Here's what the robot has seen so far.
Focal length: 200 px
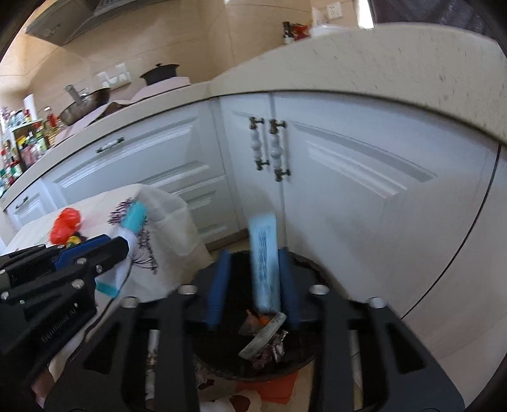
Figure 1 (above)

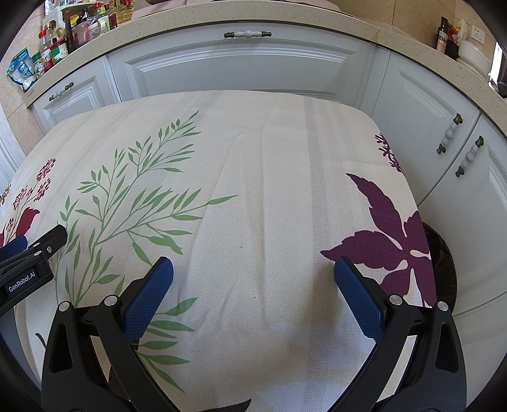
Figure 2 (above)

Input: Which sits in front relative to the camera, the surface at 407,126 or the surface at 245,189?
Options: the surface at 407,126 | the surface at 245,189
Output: the surface at 245,189
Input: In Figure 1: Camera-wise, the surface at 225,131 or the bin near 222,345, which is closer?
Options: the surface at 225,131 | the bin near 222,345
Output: the bin near 222,345
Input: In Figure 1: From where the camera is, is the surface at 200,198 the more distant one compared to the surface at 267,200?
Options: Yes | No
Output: Yes
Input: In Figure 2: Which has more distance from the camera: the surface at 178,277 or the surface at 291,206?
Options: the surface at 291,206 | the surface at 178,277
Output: the surface at 291,206
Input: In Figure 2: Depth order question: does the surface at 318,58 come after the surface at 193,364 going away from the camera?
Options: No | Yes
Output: Yes
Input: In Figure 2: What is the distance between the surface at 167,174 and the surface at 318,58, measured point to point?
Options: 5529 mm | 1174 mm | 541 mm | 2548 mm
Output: 541 mm
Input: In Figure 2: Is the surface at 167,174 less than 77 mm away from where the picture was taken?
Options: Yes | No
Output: No
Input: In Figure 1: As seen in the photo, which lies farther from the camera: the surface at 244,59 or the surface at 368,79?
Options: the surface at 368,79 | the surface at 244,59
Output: the surface at 244,59
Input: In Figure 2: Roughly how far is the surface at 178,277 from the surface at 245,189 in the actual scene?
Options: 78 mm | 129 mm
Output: 78 mm
